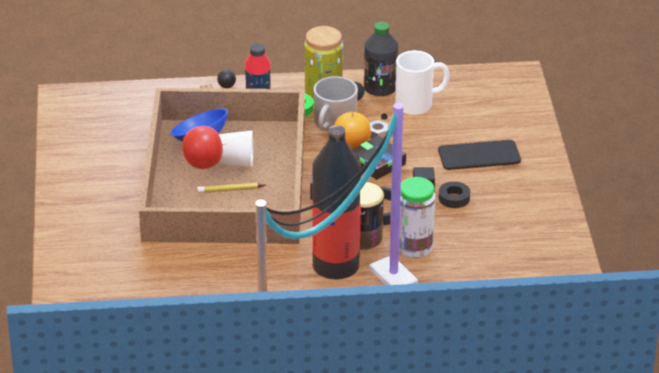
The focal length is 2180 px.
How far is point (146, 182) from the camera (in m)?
4.14
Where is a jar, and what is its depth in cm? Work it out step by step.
Location: (416, 217)
Opposite edges: (416, 257), (418, 177)
Span in pixels = √((418 − 416)² + (257 − 177)²) = 80 px
Actual span ≈ 15.5 cm
Distance from the camera = focal length × actual span ÷ span in pixels = 2180 × 15.5 ÷ 80 = 422.4 cm
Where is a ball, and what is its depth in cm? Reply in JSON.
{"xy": [226, 78], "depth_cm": 449.5}
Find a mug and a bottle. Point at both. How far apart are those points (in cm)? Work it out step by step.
Mug: pixel (333, 100), depth ≈ 435.7 cm
Bottle: pixel (380, 61), depth ≈ 444.9 cm
Difference in the image plane ≈ 12.6 cm
Depth difference = 444.9 − 435.7 = 9.2 cm
Straight-line distance = √(difference in the image plane² + depth difference²) = √(12.6² + 9.2²) = 15.6 cm
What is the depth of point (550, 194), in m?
4.24
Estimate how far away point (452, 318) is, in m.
3.60
